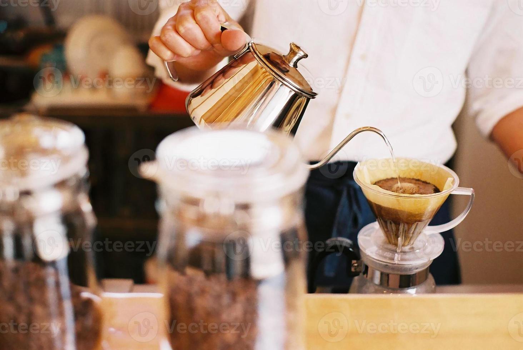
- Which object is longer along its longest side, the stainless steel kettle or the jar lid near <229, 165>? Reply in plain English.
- my pick is the stainless steel kettle
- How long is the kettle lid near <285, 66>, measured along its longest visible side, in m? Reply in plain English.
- I'd guess 0.093 m.
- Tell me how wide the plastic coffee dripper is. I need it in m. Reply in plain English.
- About 0.105 m across.
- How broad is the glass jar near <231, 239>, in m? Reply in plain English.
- The glass jar near <231, 239>: about 0.117 m.
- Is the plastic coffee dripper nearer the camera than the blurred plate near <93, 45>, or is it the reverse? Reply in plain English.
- The plastic coffee dripper is nearer.
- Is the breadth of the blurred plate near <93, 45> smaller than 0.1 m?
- no
